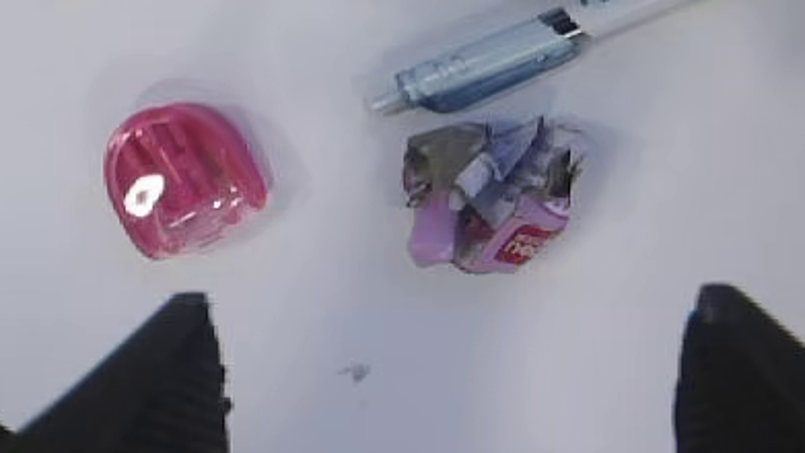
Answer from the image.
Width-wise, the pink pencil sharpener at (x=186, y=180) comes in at 1.5 inches.
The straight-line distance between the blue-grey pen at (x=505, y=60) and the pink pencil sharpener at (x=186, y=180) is 3.6 inches.
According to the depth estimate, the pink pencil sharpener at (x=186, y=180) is 10.7 inches from the camera.
